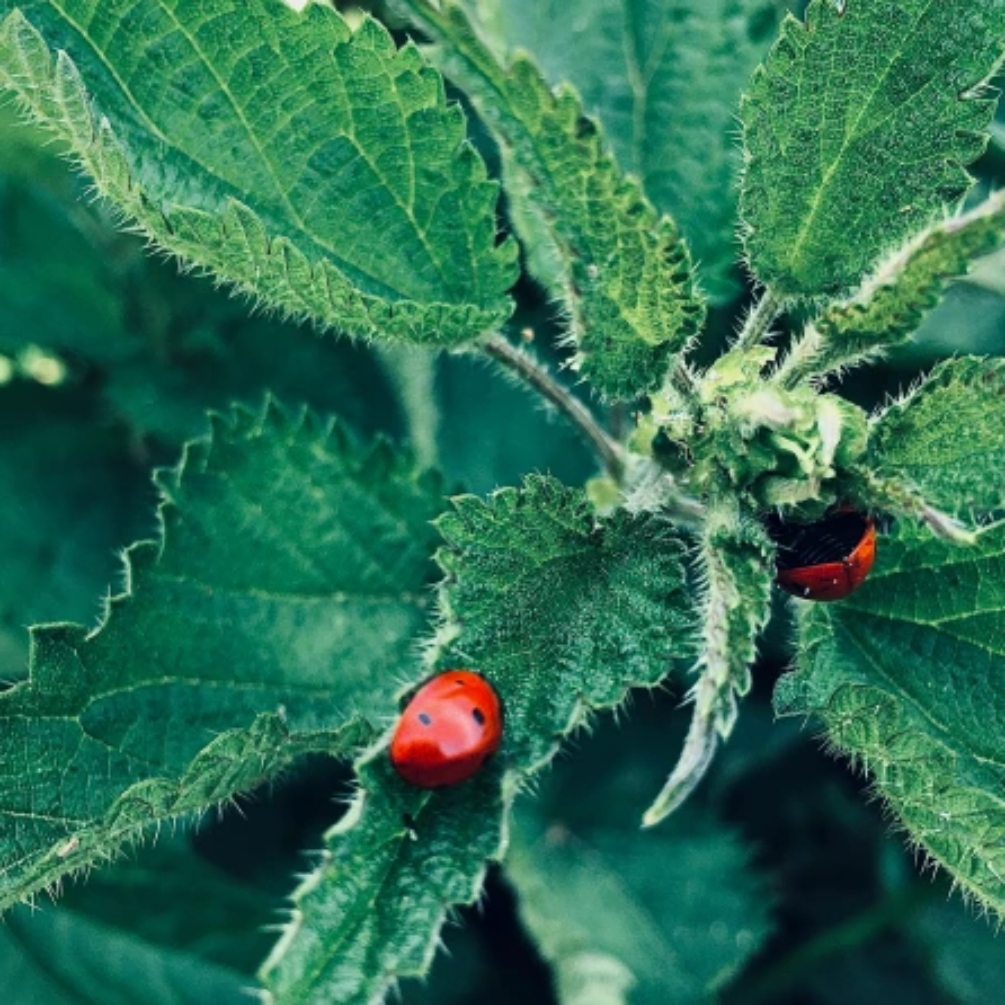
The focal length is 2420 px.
(1) How far into the scene is the green leaf at 442,843, counting from the camera?
[1] 25.0 cm
[2] 52.7 cm
[3] 11.9 cm
[4] 5.6 cm
Solution: [3]
(2) The plant stem at 557,397 is how far from the camera?
[1] 13.4 cm
[2] 19.0 cm
[3] 9.4 cm
Solution: [1]
(3) Depth of the ladybug shell at 447,731 from the viewer?
[1] 6.8 cm
[2] 11.8 cm
[3] 4.0 cm
[4] 20.4 cm
Solution: [2]
